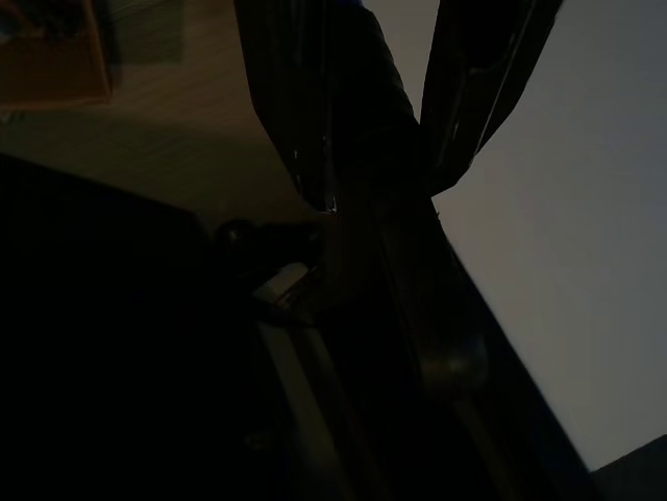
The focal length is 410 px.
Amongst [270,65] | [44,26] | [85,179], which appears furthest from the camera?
[85,179]

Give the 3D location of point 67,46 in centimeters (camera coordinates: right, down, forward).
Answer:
(-46.1, -36.4, 71.1)

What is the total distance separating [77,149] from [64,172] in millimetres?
66

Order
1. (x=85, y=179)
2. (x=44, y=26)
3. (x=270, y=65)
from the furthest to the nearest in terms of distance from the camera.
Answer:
(x=85, y=179) > (x=44, y=26) > (x=270, y=65)

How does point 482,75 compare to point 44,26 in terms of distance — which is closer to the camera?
point 482,75

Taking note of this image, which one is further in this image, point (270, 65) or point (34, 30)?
point (34, 30)

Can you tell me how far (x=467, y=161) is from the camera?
3.29 inches

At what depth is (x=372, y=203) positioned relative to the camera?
7.9cm

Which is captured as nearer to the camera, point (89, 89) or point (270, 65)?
point (270, 65)

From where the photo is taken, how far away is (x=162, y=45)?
824 millimetres

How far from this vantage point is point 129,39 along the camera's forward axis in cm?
79.2

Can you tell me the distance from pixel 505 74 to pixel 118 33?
3.012 ft

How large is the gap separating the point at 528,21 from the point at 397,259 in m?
0.04

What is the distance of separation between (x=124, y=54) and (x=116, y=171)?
11.14 inches

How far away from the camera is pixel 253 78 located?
0.222ft

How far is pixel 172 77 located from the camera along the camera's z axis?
2.868 ft

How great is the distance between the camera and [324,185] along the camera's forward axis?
81 millimetres

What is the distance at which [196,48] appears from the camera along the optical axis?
2.798 ft

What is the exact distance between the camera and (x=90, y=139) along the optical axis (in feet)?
2.94

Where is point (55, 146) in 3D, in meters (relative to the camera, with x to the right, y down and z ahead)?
(-0.596, -0.237, 0.880)

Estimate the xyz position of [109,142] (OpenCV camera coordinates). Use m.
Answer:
(-0.502, -0.257, 0.921)

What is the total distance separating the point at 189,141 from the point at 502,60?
1.05 meters

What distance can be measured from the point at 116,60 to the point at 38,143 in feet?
0.82
